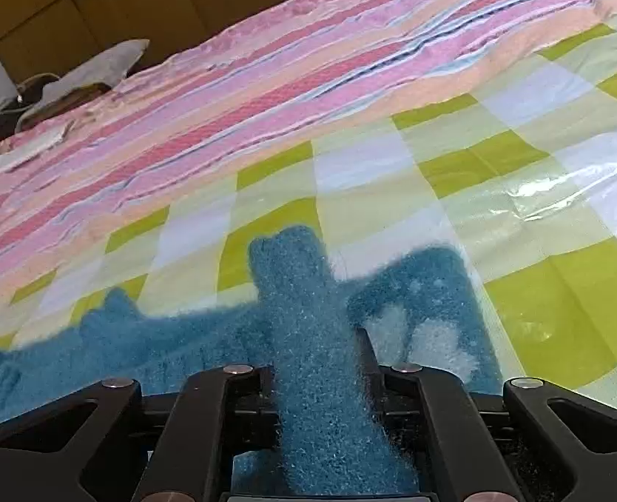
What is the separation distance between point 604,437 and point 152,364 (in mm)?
153

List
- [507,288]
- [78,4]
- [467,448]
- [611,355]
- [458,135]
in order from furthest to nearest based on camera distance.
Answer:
[78,4]
[458,135]
[507,288]
[611,355]
[467,448]

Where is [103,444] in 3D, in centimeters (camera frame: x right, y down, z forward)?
(-2.9, 2.8, 7.1)

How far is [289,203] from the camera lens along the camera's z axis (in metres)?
0.299

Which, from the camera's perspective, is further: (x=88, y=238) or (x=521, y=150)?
(x=88, y=238)

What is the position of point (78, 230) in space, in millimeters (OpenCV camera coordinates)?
(-202, -15, 456)

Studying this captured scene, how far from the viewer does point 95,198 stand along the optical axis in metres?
0.511

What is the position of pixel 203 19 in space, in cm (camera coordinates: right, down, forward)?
(-40.1, -85.5, 191.1)

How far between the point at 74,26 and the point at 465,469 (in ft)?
7.280

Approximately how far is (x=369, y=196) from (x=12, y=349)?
226mm

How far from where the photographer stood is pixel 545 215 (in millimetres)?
206

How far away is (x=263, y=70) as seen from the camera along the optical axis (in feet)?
1.958

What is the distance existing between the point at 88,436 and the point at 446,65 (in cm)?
38.6

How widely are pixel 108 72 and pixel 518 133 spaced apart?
113.9cm

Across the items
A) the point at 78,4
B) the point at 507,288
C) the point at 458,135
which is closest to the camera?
the point at 507,288

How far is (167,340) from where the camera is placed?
7.64 inches

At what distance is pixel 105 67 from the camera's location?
1.221 meters

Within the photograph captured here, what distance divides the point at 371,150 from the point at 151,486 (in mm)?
274

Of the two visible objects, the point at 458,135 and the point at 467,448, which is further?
the point at 458,135

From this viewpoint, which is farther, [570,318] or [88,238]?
[88,238]

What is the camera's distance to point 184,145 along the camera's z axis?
0.501 meters

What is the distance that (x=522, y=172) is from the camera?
0.234m

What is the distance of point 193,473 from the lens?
0.214 feet
